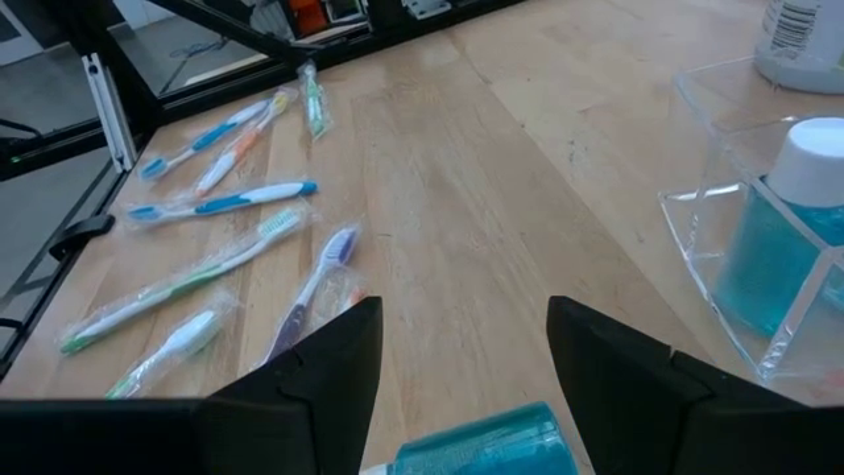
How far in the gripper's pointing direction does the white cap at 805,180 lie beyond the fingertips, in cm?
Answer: 3.9 centimeters
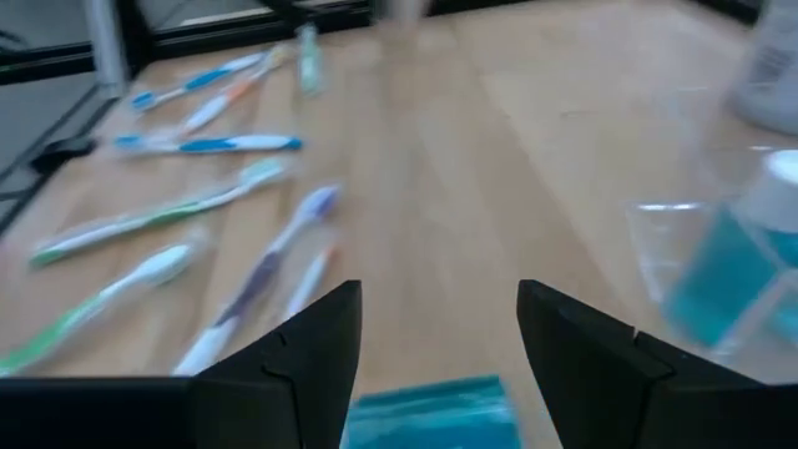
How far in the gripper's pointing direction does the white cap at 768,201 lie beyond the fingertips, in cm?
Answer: 3.8 centimeters
